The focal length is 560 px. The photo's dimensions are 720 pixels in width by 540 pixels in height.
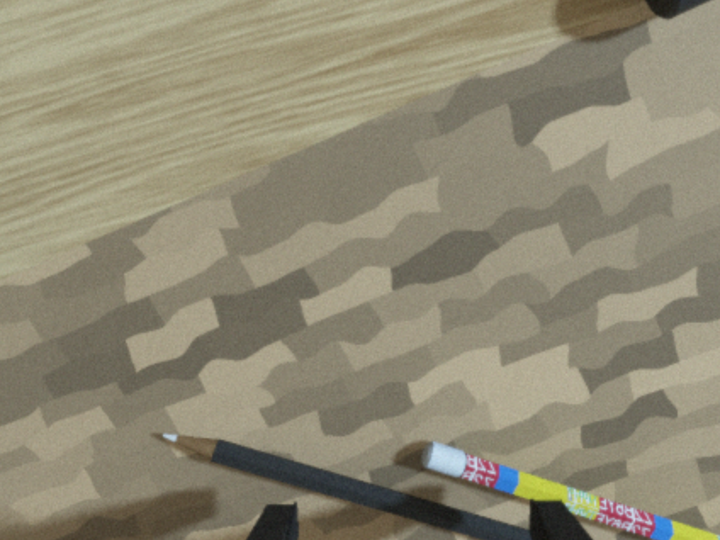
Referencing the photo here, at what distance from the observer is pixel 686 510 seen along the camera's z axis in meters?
0.172

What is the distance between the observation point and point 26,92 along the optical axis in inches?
5.60

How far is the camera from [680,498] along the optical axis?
171mm

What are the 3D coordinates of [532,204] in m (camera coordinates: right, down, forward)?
(0.046, -0.017, 0.145)

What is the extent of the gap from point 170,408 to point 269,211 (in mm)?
67

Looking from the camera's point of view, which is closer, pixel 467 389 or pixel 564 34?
pixel 564 34

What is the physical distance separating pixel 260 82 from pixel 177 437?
10.2 cm

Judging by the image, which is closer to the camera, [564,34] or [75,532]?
[564,34]

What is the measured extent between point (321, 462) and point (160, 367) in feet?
0.182

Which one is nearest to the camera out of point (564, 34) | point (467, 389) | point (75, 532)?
point (564, 34)

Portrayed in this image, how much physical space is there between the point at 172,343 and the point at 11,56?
0.082 m

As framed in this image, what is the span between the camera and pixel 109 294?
0.516 ft

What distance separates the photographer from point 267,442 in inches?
6.69

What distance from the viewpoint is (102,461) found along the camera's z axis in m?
0.174

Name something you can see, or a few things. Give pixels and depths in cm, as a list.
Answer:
- pencil (360, 493): 16.6 cm

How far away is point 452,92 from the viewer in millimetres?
138

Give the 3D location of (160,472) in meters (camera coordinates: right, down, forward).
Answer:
(-0.060, 0.062, 0.174)

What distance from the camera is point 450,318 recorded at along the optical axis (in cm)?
15.6
